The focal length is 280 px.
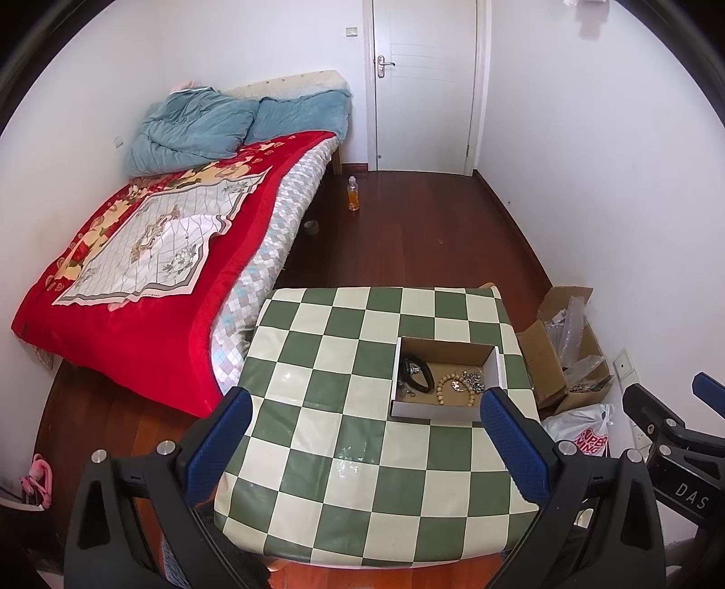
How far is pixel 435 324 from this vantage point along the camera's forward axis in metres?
0.57

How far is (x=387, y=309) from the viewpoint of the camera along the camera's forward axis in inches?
23.49

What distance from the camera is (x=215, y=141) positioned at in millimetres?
1346

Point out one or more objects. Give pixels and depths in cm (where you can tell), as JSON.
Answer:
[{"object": "wooden bead bracelet", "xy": [456, 390]}, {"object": "green-and-cream checked table", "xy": [345, 453], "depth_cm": 39.9}, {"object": "black band", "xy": [419, 374]}, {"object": "small open cardboard box", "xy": [447, 351], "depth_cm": 47.4}, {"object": "bottle", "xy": [352, 195], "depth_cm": 165.2}, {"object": "red blanket", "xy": [136, 254], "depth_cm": 76.3}]

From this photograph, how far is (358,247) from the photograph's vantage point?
1461 mm

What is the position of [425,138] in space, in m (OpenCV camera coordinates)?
(0.500, -1.376, 1.930)

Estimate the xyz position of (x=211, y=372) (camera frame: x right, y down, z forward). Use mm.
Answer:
(-323, 138, 514)

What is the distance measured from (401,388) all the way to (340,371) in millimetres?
116

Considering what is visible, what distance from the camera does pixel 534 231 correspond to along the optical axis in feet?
4.19

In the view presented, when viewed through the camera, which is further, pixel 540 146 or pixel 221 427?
pixel 540 146

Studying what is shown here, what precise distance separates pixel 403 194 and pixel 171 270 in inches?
64.49

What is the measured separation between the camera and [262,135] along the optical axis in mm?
1576

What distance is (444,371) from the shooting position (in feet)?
1.61

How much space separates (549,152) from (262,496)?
1648mm

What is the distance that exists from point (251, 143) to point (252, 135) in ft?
0.22

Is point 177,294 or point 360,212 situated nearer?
point 177,294

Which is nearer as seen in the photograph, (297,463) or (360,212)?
(297,463)

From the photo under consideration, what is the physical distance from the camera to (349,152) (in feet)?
6.81
